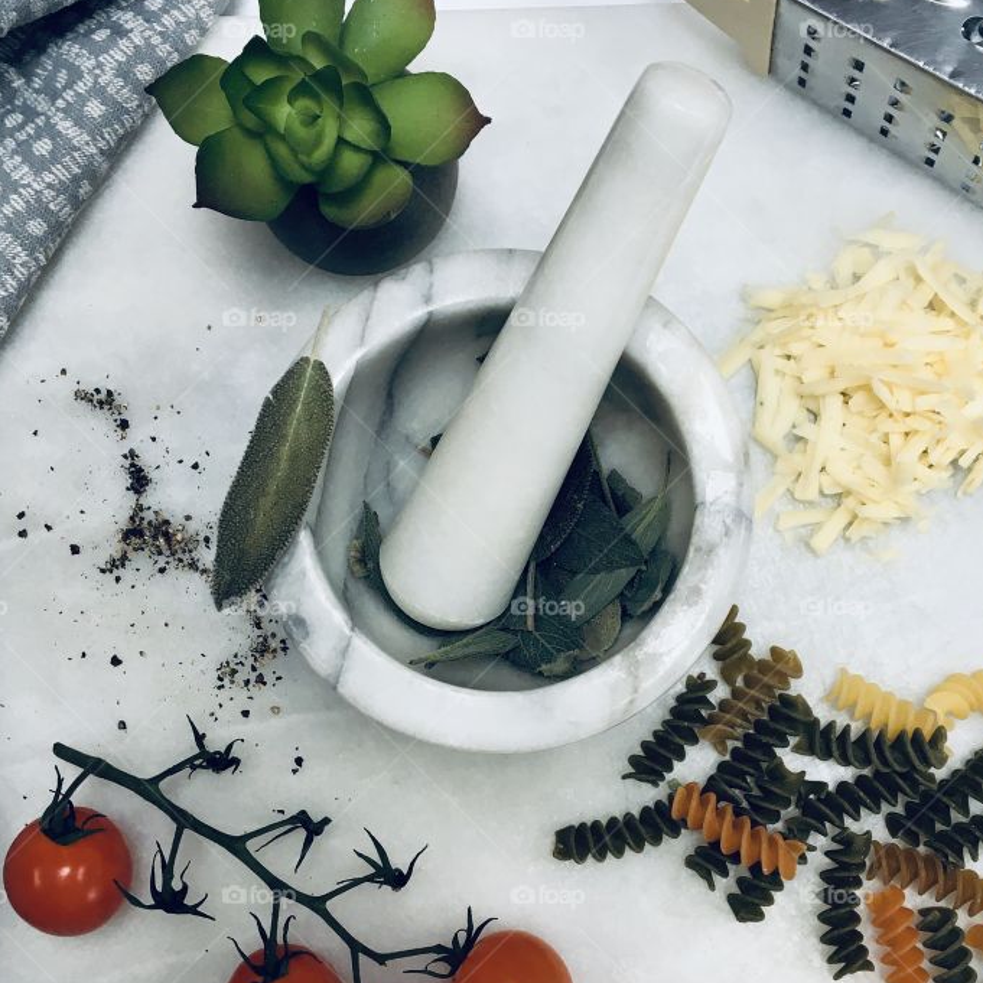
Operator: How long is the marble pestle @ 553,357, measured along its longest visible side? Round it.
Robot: 12cm
